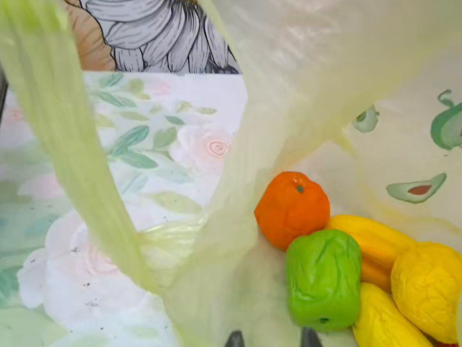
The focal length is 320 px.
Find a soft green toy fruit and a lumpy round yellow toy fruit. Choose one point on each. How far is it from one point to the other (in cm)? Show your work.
Soft green toy fruit: at (323, 253), depth ≈ 26.7 cm
Lumpy round yellow toy fruit: at (430, 268), depth ≈ 25.1 cm
Offset in the image plane ≈ 8.2 cm
Depth offset = 26.7 - 25.1 = 1.6 cm
Straight-line distance = sqrt(offset in the image plane^2 + depth offset^2) = sqrt(8.2^2 + 1.6^2) = 8.4 cm
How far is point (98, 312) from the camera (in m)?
0.25
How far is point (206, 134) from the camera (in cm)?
43.6
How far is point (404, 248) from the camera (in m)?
0.31
